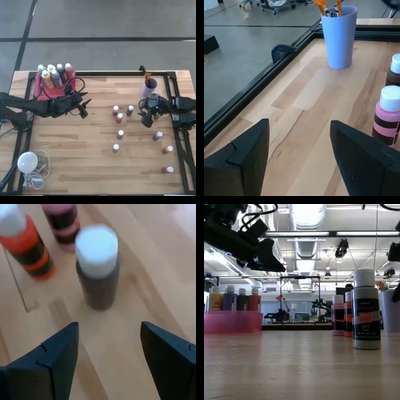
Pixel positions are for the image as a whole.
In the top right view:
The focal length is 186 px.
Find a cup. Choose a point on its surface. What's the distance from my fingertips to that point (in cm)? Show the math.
Where the fingertips would meet: pixel (300, 127), depth ≈ 11.0 cm
Cup: pixel (339, 36), depth ≈ 40.0 cm
Ahead = object depth − fingertip depth = 40.0 − 11.0 = 29.0 cm
Right of the fingertips ≈ 11.1 cm
Down from the fingertips ≈ -14.6 cm
Straight-line distance = √(ahead² + right² + down²) = √(29.0² + 11.1² + (-14.6)²) = 34.3 cm
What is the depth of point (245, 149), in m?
0.069
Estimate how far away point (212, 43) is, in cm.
301.1
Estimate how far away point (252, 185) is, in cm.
7.3
